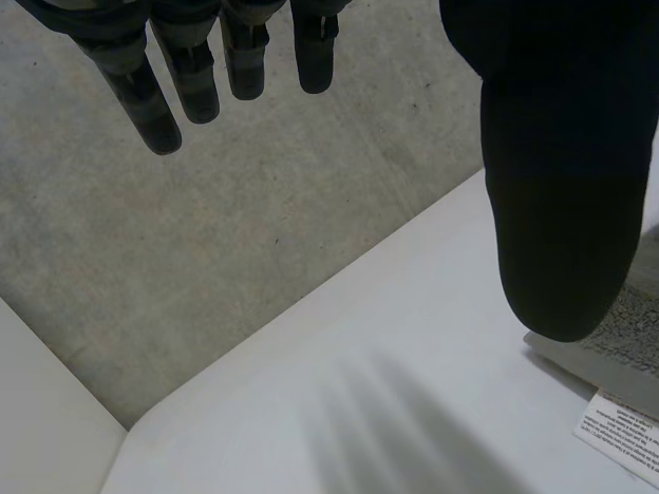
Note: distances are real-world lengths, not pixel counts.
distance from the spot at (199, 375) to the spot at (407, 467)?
48.1 cm
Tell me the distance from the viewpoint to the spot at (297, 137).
64.1 cm
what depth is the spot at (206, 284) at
63.9 cm
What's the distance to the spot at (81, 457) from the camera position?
50.1 cm
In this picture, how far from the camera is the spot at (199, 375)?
64.8 cm
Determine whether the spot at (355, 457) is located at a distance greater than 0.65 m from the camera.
No
